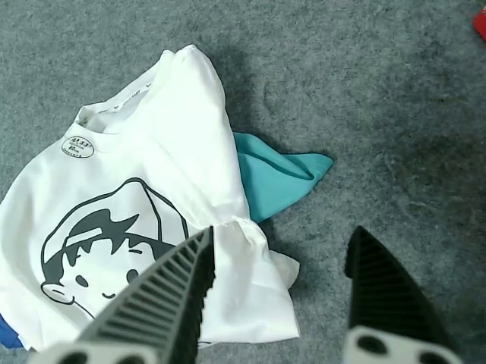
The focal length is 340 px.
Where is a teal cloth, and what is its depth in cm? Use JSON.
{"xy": [277, 180], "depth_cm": 27.8}
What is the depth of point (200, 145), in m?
0.269
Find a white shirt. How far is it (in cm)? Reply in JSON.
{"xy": [140, 174], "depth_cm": 28.8}
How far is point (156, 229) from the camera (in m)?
0.262
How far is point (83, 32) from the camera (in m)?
0.393
